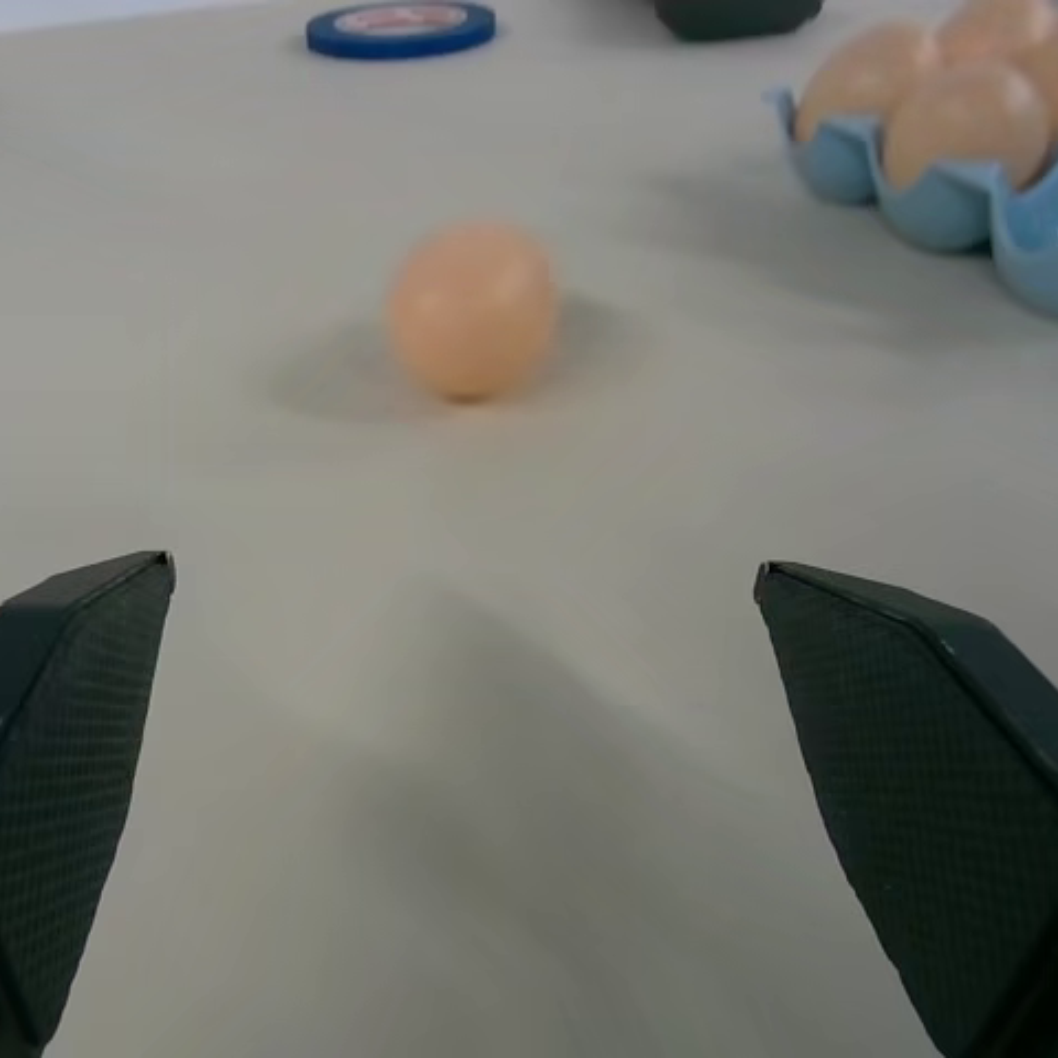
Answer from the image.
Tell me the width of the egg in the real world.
41 millimeters, roughly.
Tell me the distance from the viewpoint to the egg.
196 millimeters.
